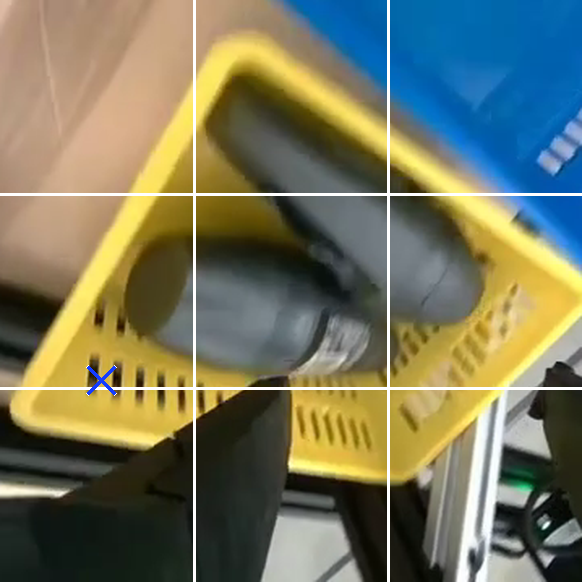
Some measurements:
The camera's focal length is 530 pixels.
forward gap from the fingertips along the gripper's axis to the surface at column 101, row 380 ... 0.043 m.
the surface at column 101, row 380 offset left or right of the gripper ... Left 0.090 m.
